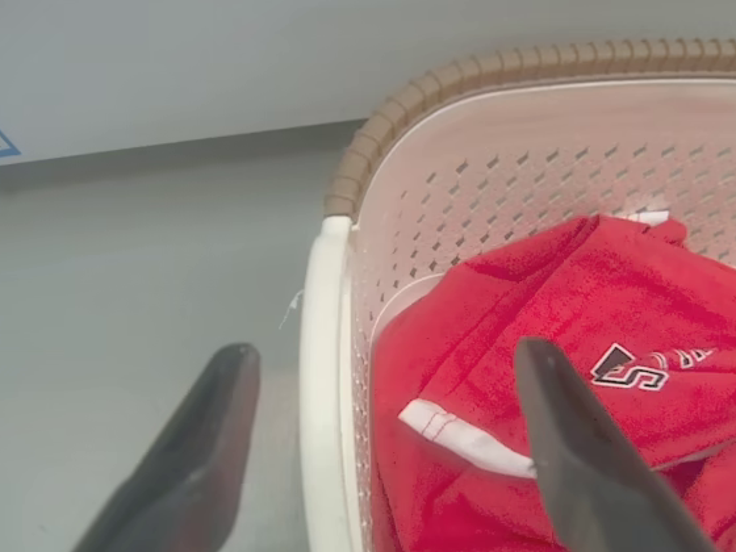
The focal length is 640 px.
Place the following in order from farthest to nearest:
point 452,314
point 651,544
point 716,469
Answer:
point 452,314 > point 716,469 > point 651,544

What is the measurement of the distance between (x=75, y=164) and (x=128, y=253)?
0.055 m

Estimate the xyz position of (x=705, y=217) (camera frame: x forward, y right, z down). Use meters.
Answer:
(0.298, 0.161, -0.028)

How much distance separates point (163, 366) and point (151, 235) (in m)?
0.066

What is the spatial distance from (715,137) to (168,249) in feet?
0.827

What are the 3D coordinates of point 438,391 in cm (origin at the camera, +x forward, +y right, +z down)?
(27.6, 3.1, 5.1)

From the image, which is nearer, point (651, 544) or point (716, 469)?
point (651, 544)

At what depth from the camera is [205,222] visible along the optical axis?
0.330 metres

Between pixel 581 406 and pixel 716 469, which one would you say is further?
pixel 716 469

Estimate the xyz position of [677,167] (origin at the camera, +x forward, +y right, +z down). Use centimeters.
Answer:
(26.6, 13.1, -4.6)

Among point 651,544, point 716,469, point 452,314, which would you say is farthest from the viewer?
point 452,314

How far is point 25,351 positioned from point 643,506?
0.303 metres

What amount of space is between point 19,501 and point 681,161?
32.4cm

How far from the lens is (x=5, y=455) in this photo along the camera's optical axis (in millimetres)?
290

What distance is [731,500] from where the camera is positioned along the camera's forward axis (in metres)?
0.208

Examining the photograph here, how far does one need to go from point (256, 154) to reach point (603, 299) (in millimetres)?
190

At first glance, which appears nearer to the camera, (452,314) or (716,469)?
(716,469)

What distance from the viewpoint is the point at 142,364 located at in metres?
0.306

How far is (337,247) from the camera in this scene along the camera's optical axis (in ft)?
0.558

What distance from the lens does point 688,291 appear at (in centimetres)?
25.9

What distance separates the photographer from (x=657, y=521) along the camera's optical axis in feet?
0.222

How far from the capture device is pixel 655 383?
9.33 inches

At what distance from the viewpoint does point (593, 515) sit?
0.242ft
